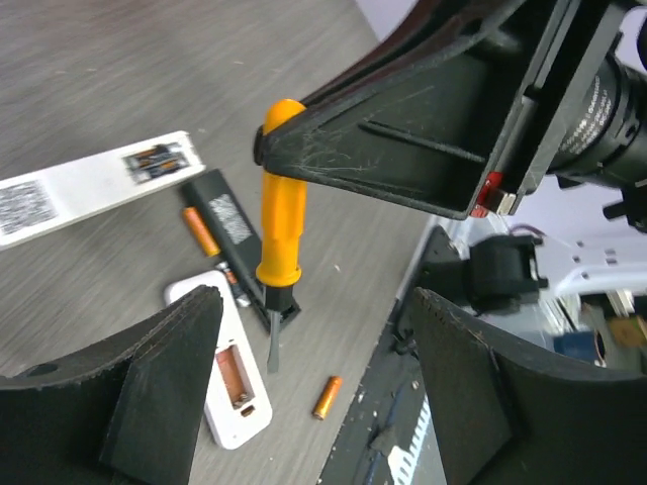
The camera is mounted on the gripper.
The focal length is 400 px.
Which lies at a shorter distance from the camera: the point at (x=83, y=57) or the point at (x=503, y=385)? Format: JSON
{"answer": "point at (x=503, y=385)"}

Which lies at a shorter distance from the camera: the point at (x=396, y=126) or the point at (x=362, y=29)? Format: JSON
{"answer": "point at (x=396, y=126)"}

Which lies at a shorter distance from the camera: the point at (x=124, y=160) or the point at (x=448, y=347)? Format: JSON
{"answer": "point at (x=448, y=347)"}

Give me the range from the camera to the point at (x=569, y=150). (Unit: centimeters) Format: JSON
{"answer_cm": 16.6}

If I drew a straight line from the point at (x=124, y=160) to the point at (x=396, y=126), how long would it be in centimeters? Format: JSON
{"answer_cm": 21.5}

